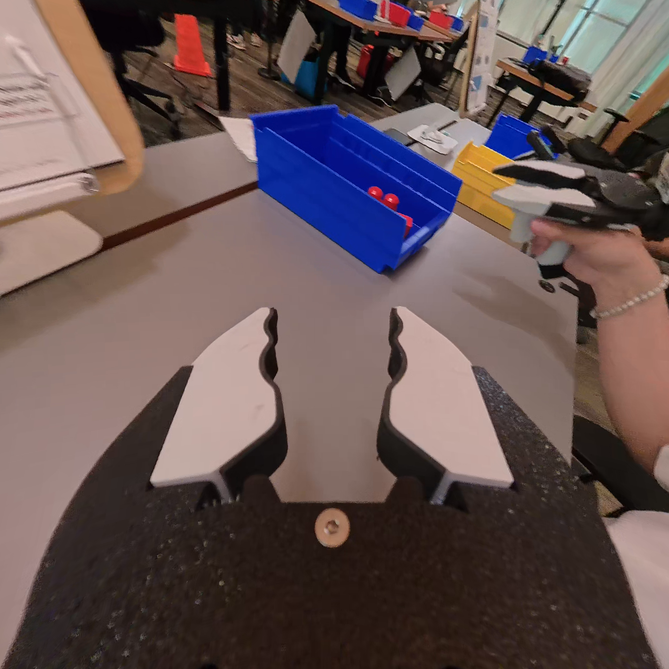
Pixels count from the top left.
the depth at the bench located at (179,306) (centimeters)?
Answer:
32
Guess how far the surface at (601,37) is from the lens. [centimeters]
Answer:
416
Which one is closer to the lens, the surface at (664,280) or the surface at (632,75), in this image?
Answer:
surface at (664,280)
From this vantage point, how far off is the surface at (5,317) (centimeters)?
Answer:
26
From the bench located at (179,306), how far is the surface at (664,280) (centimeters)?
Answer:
54
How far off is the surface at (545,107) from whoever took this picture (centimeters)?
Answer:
489
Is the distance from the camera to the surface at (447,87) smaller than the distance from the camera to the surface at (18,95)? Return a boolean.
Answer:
False
